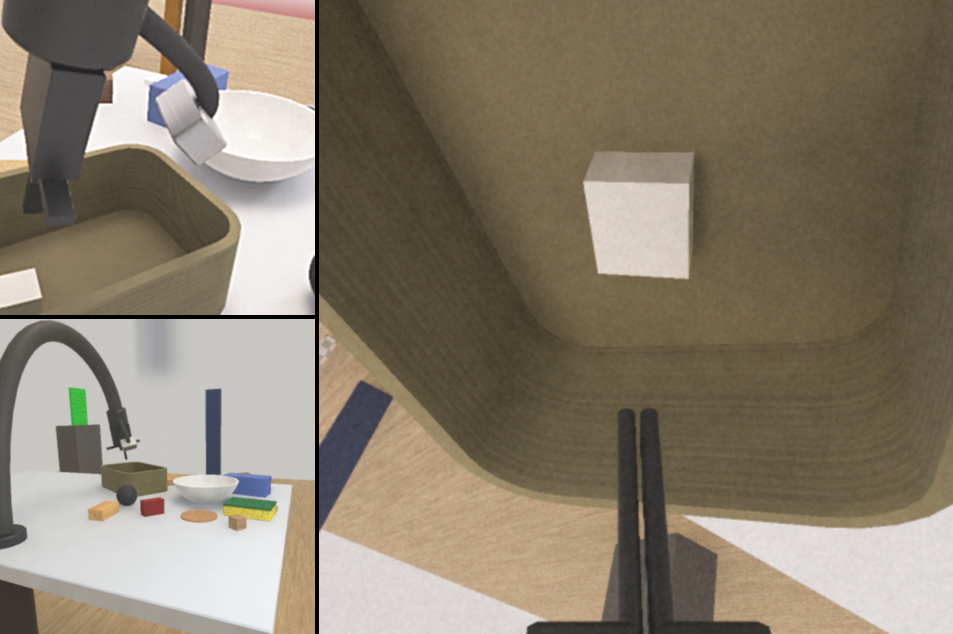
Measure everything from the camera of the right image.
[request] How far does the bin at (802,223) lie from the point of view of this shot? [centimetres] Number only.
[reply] 17.1
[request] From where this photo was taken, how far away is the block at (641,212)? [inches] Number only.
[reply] 6.2
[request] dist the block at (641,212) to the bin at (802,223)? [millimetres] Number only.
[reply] 53
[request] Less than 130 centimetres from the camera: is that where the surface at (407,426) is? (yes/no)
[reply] no
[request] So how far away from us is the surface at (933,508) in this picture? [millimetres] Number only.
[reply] 150
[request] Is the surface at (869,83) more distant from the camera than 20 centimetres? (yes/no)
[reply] no
